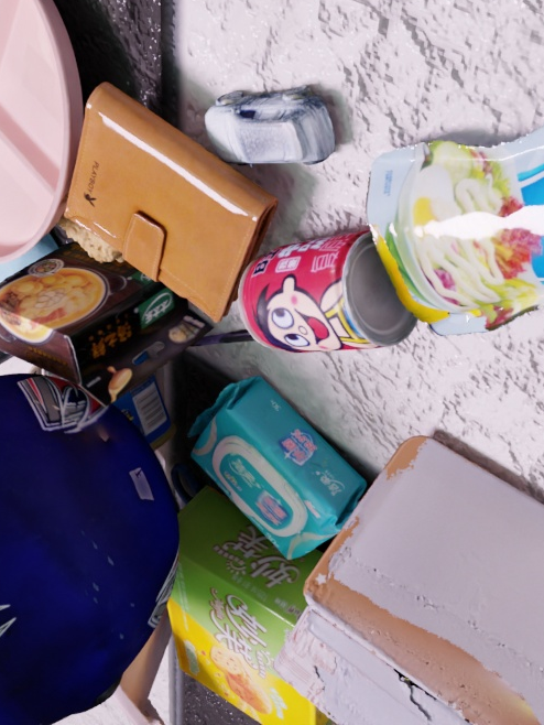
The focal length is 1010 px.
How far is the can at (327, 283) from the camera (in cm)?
59.0
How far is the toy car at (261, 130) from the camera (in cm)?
57.8
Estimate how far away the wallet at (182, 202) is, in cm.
63.0
